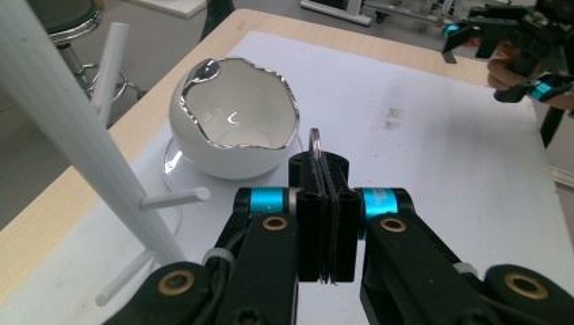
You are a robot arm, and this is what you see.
Quick check: width of the white bowl in centimeters? -> From the image, the width of the white bowl is estimated at 13.0 cm.
How far away from the viewer does the white bowl sit in centimeters? -> The camera sees the white bowl at a depth of 34.7 cm.
